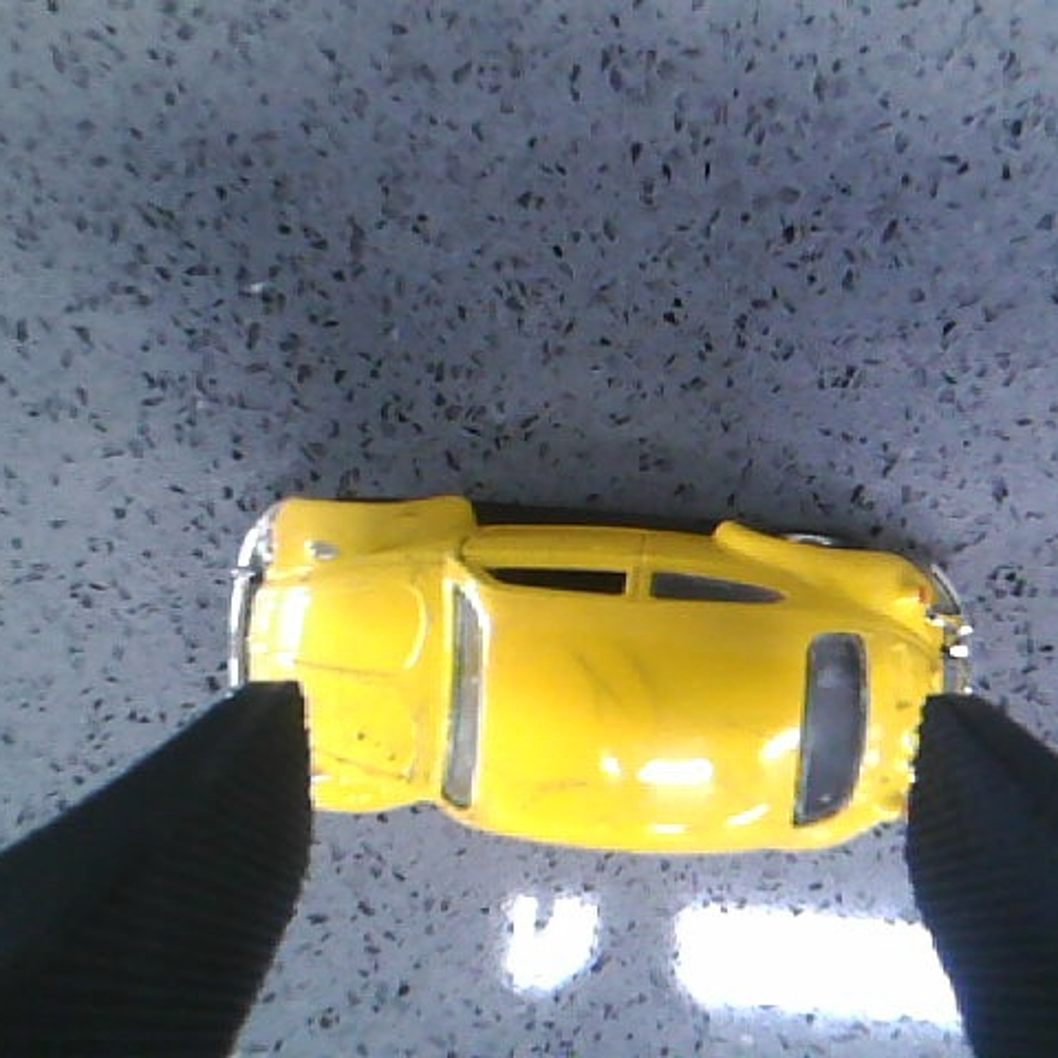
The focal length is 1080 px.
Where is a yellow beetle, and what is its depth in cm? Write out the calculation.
Pixel: (633, 688)
Edges: (581, 844), (609, 525)
Apparent size = √((609 − 581)² + (844 − 525)²) = 320 px
Real size ≈ 4.5 cm
Distance from the camera = focal length × real size ÷ apparent size = 1080 × 4.5 ÷ 320 = 15.2 cm
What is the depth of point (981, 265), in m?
0.167
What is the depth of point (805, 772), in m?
0.146
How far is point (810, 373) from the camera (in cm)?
17.1
